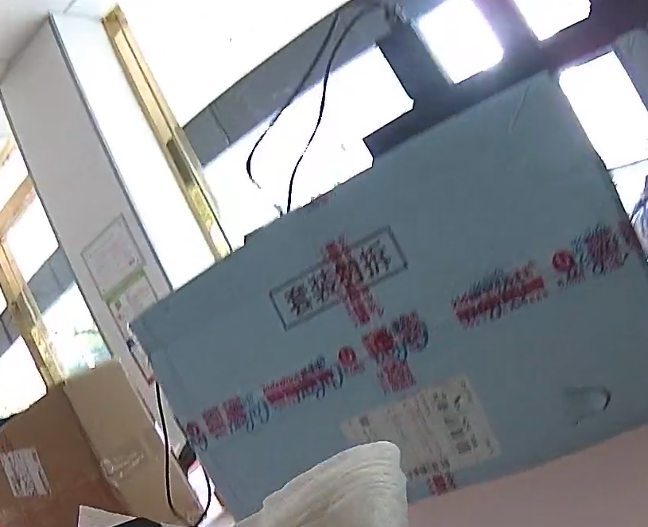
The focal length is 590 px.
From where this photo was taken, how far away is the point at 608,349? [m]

0.4 m

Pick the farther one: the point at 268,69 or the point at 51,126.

the point at 268,69

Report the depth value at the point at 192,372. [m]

0.6 m

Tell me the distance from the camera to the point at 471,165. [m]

0.4 m

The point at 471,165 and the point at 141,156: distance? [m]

2.2 m

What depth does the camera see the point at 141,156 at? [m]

2.4 m

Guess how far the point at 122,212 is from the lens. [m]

2.2 m

